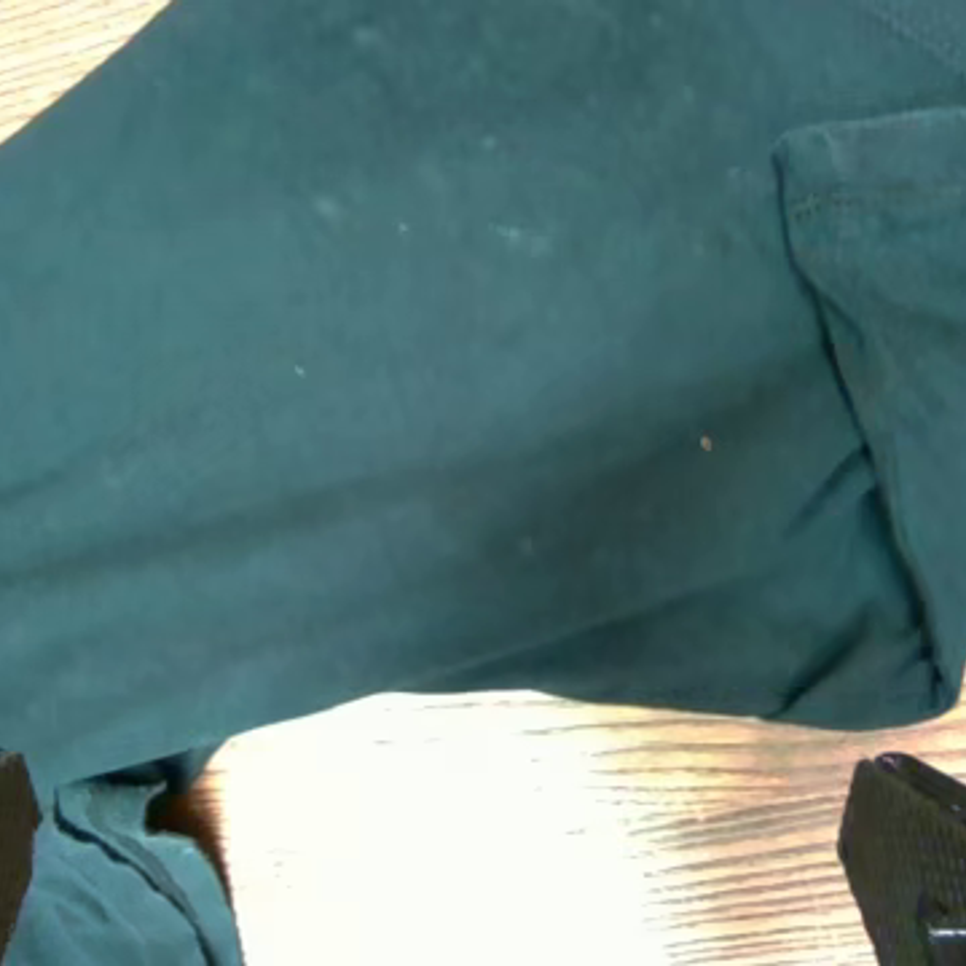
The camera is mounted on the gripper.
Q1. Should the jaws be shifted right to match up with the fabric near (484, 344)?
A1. yes

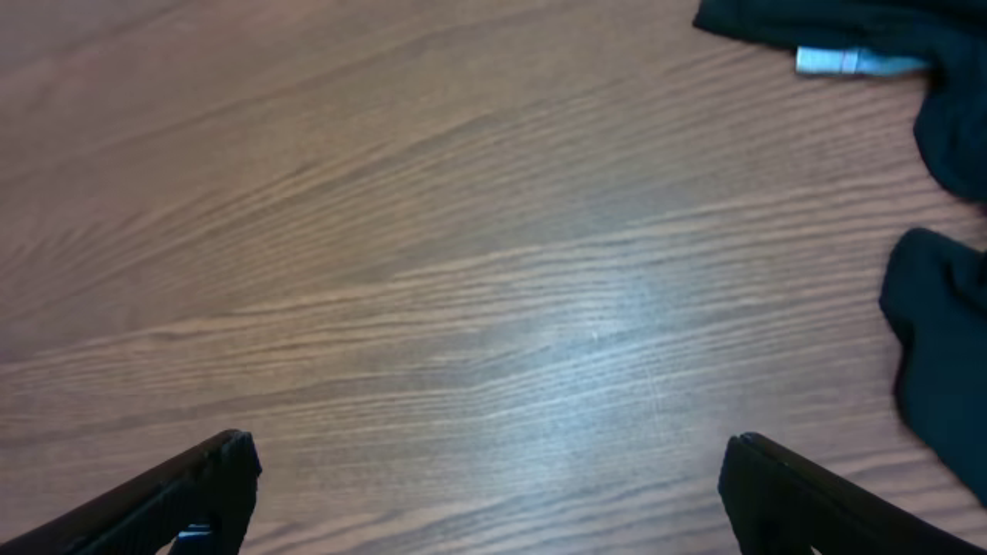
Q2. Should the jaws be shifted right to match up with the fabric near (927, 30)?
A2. yes

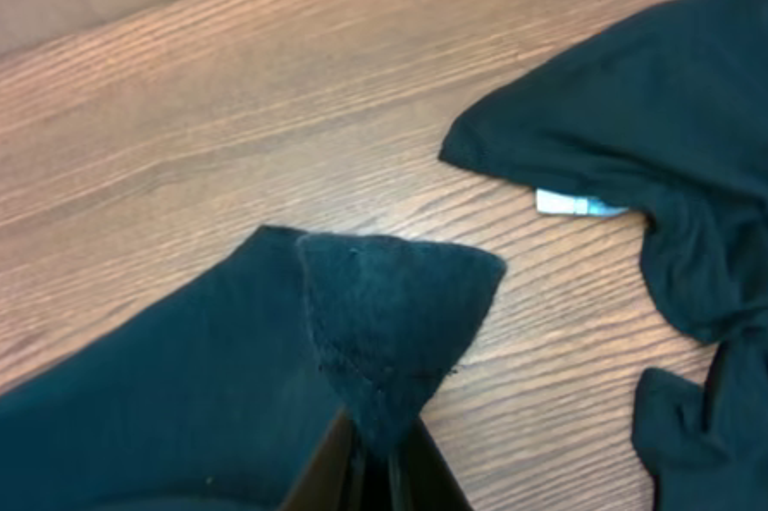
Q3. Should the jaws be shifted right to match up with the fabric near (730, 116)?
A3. yes

